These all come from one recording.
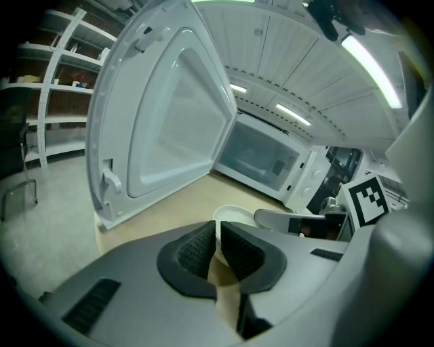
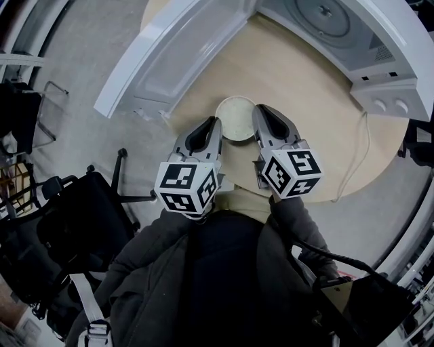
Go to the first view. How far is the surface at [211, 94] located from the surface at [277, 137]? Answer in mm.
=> 285 mm
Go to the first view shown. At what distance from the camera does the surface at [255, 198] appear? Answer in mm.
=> 355 mm
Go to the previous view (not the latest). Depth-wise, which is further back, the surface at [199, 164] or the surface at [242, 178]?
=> the surface at [242, 178]
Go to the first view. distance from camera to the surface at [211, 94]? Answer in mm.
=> 159 mm
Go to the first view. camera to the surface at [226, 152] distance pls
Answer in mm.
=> 387 mm
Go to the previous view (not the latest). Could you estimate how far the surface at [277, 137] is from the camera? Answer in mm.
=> 332 mm
